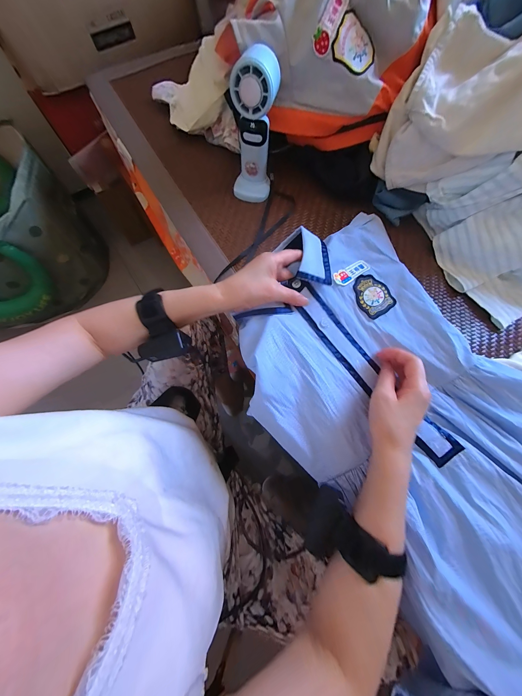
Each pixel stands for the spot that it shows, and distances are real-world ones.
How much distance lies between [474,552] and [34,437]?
0.470 m

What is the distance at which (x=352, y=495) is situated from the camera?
30.6 centimetres

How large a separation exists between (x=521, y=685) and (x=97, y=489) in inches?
17.80

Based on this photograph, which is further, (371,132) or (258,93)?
(371,132)

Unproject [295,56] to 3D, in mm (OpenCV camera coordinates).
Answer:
(48, -404, 332)

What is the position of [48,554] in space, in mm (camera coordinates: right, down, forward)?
(-135, 131, 152)

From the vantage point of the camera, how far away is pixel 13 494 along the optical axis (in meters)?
0.159

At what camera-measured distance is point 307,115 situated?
381mm

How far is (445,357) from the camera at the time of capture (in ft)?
1.085

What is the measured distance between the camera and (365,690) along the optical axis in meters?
0.209

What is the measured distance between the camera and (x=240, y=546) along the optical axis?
431 mm

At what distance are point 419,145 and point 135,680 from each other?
1.976 ft

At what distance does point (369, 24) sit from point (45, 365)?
1.892 ft

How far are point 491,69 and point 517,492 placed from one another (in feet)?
1.712

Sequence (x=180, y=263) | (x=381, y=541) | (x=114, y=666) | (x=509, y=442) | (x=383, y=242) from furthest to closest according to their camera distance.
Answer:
(x=180, y=263) → (x=383, y=242) → (x=509, y=442) → (x=381, y=541) → (x=114, y=666)

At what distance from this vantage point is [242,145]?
1.275 ft

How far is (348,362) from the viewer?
1.130ft

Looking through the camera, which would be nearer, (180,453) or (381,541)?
(381,541)

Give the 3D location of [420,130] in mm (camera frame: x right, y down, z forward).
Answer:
(217, -298, 328)

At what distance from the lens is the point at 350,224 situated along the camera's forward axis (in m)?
0.390

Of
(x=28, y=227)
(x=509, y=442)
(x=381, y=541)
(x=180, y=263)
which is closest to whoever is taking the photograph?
(x=381, y=541)

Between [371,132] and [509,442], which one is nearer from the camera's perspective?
[509,442]

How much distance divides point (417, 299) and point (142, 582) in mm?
429
